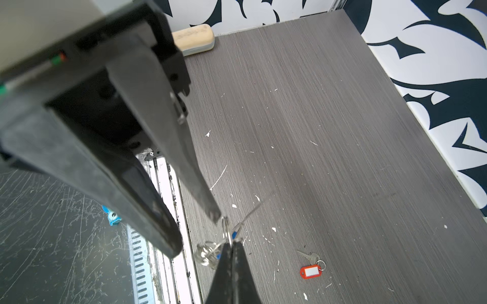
the red key at <311, 271> side-to-side offset relative to the gripper = right by 17.7 cm
fingertip advance needed to reach the red key at <311, 271> = 16.1 cm
Image-frame vertical shift to point the jaws at the red key at <311, 271> = down
